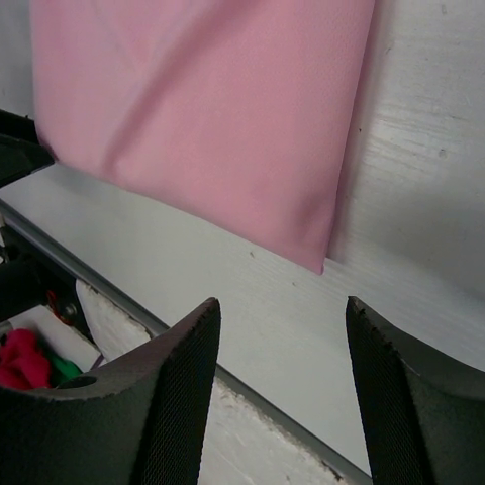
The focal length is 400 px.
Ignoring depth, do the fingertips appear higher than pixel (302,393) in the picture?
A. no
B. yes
B
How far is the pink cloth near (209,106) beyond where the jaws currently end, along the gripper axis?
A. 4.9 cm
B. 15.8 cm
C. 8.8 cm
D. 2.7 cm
C
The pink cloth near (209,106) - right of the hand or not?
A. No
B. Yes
A
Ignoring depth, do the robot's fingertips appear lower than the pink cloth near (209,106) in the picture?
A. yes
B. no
A
